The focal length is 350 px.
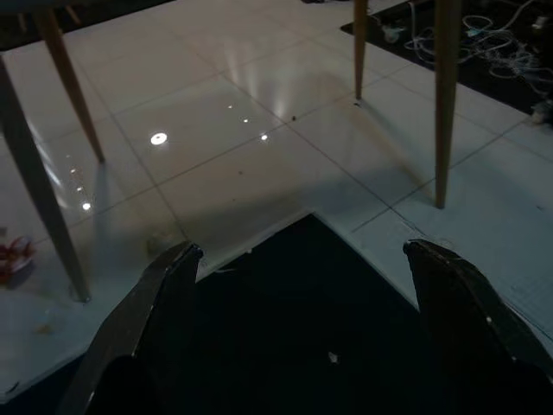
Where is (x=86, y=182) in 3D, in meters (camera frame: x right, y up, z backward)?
(-0.652, 0.085, -1.181)

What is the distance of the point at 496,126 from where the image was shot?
4.134ft

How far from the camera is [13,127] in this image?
1.963ft

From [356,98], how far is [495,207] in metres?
0.669

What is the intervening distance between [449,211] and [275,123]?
68.7cm

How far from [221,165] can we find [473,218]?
0.791 m

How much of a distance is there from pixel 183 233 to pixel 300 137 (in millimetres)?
546

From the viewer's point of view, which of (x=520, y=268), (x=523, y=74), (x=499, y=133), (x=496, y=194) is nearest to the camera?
(x=520, y=268)

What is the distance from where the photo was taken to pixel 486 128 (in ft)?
4.121

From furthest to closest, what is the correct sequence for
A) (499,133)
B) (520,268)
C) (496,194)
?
(499,133)
(496,194)
(520,268)

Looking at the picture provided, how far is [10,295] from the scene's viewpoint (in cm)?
91.9

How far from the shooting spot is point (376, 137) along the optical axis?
49.30 inches

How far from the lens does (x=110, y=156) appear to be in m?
1.268

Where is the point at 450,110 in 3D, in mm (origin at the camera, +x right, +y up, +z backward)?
(402, 232, -835)

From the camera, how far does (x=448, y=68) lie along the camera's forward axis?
77.6 centimetres

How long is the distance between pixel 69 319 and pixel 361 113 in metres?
1.151

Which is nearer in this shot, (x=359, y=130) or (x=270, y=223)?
(x=270, y=223)

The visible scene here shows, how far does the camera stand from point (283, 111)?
138.6cm

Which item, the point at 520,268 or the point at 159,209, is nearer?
the point at 520,268

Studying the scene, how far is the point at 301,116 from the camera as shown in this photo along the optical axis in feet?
4.470

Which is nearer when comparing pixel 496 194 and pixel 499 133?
pixel 496 194

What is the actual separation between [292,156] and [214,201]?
1.023ft

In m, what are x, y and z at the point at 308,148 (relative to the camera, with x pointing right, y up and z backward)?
(0.098, 0.209, -1.235)
